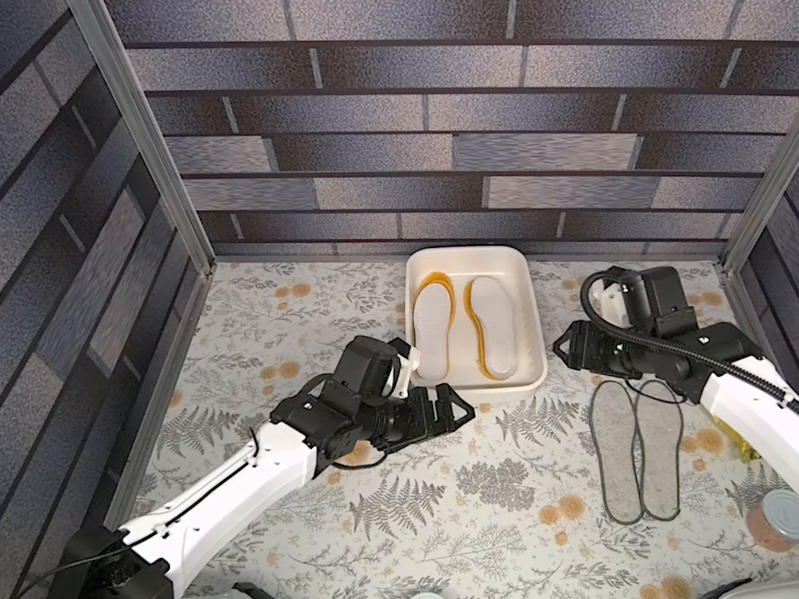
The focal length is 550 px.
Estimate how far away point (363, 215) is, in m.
1.190
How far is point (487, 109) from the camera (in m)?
1.007
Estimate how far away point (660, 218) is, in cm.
120.2
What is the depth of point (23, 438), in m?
0.733
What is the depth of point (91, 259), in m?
0.877
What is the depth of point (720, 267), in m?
1.261
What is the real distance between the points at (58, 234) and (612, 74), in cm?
92.1
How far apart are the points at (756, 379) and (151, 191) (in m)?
1.069
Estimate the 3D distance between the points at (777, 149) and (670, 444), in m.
0.602
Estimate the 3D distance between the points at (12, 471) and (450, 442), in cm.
62.0
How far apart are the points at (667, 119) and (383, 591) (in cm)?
94.3
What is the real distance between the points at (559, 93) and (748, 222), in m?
0.510
